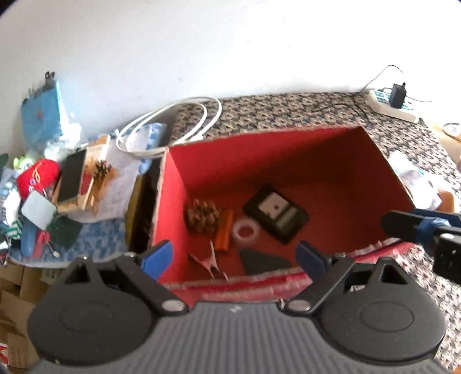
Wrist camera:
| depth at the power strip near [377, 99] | 19 in |
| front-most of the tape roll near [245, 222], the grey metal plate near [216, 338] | the grey metal plate |
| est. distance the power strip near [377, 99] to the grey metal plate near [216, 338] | 27 in |
